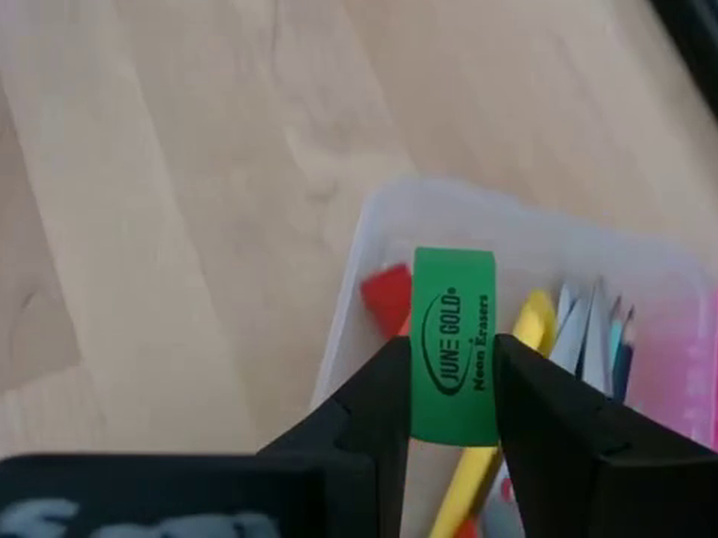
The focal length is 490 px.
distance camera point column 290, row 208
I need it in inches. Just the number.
7.7

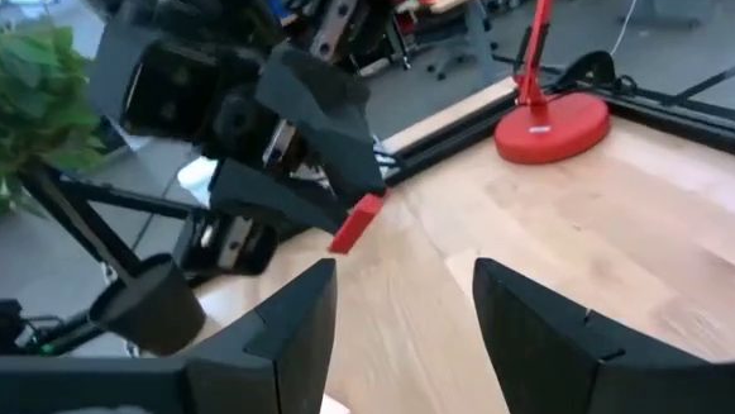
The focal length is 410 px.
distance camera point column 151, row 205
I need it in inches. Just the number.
22.8

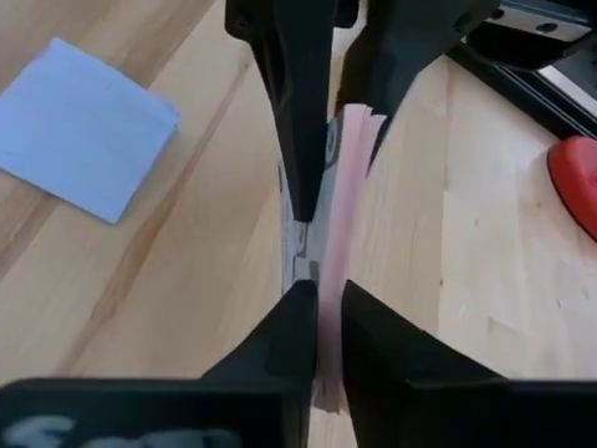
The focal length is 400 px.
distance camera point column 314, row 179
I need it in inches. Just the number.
4.6

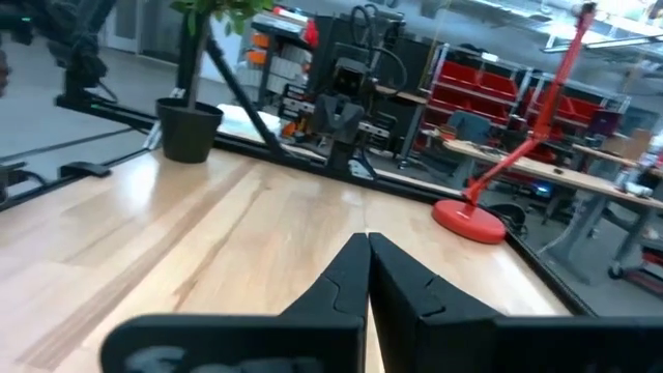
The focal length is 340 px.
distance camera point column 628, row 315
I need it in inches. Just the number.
92.0

